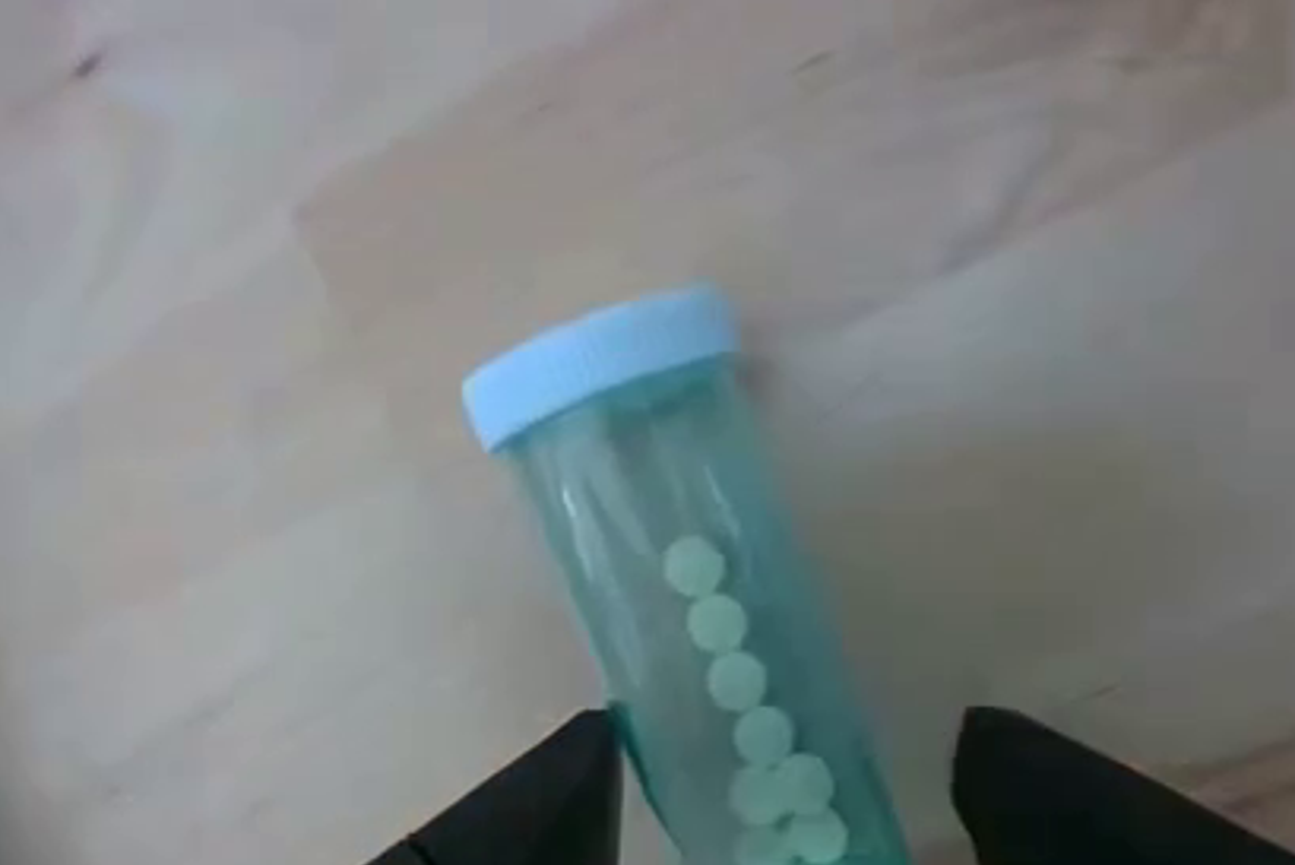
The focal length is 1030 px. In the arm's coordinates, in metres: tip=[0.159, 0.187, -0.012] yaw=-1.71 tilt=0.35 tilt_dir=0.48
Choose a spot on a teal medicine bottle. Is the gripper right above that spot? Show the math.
Teal medicine bottle: at (691, 632)
Going straight down, the gripper lands at: (795, 756)
Gap right in the image: about -0.009 m
Gap up in the image: about 0.015 m
Image right, in the arm's axes = (cos(yaw), sin(yaw)) = (cos(-1.71), sin(-1.71)) = (-0.139, -0.990)
Image up, in the arm's axes = (-sin(yaw), cos(yaw)) = (0.990, -0.139)
Move = gap right * image right + gap up * image up = -0.009 * (-0.139, -0.990) + 0.015 * (0.990, -0.139) = (0.016, 0.007) m
Goal = tip + move = (0.159, 0.187) + (0.016, 0.007) = (0.175, 0.194) m
Length of the move = sqrt(0.016^2 + 0.007^2) = 0.017 m
Lined up (within 0.02 m)? 0.017 < 0.02, so yes
